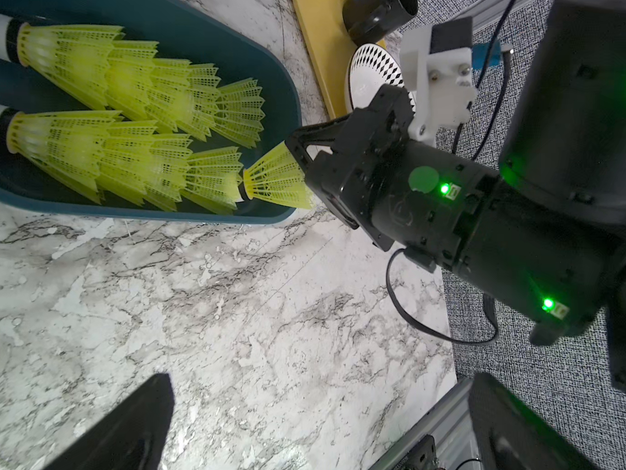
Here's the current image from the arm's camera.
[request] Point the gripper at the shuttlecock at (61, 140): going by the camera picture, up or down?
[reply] Up.
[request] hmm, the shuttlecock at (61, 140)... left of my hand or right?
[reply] Left.
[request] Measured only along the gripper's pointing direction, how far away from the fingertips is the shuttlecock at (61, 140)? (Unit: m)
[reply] About 0.136 meters.
